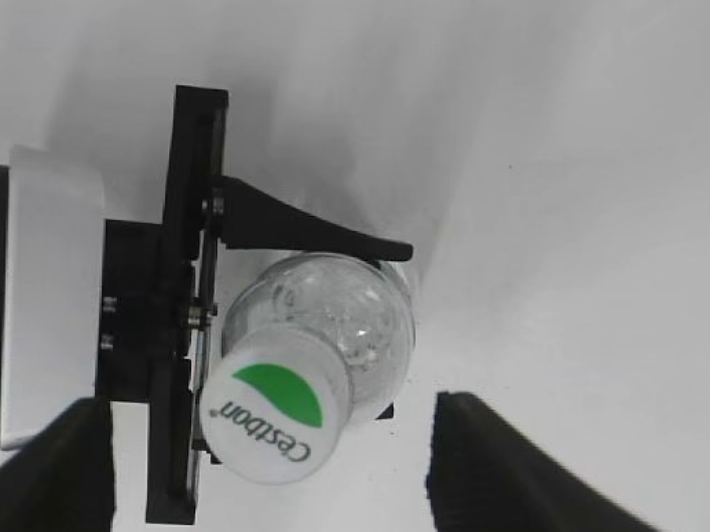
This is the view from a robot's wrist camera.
For alignment with the bottle, is a left correction of the hand required? Write 1 for yes and 0 for no.
0
The bottle — how far ahead of the fingertips along the approach axis (mm)?
31 mm
